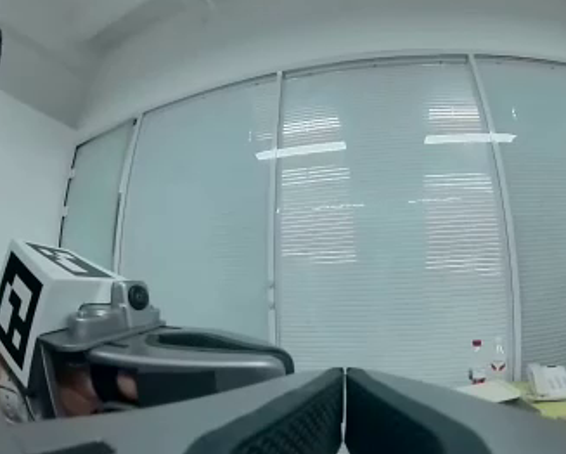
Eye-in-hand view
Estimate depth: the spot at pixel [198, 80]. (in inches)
67.6 inches
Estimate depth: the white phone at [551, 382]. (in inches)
21.0 inches
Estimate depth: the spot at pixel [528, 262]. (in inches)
32.3 inches
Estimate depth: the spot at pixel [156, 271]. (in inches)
59.4 inches
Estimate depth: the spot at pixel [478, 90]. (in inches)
41.0 inches
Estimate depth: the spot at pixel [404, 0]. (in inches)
51.3 inches
